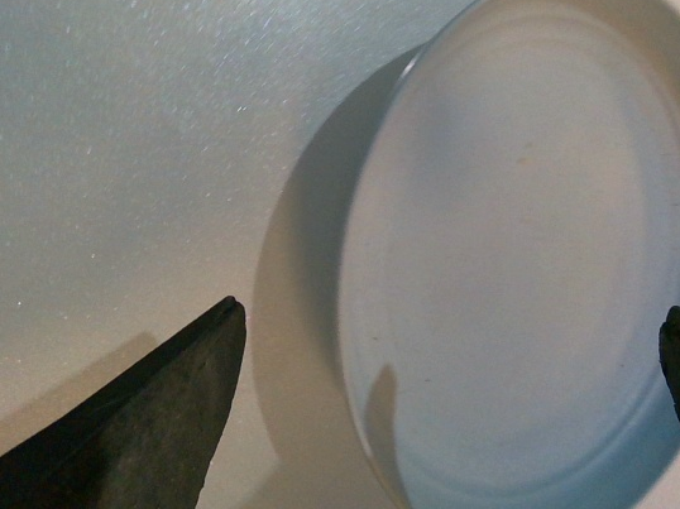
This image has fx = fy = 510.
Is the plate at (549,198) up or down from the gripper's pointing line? Shift down.
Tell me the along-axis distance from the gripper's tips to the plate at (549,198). About 90 millimeters.
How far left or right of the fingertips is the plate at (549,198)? From here, 46 millimeters to the right.
